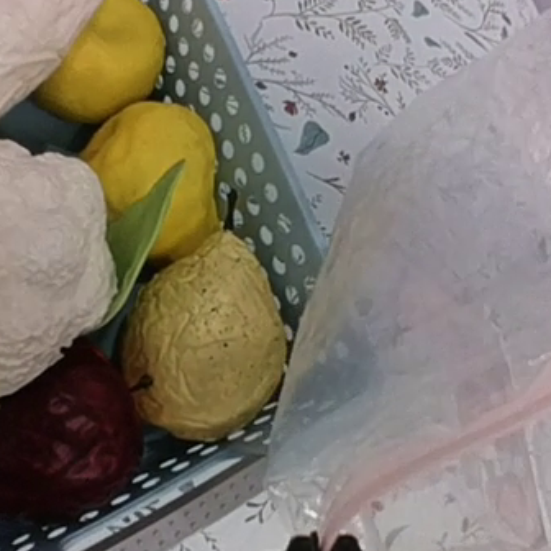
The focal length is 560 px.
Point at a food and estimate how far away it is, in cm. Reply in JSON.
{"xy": [204, 346], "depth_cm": 20.6}
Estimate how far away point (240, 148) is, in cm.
24.7
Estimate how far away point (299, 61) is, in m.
0.375
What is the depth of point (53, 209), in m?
0.168
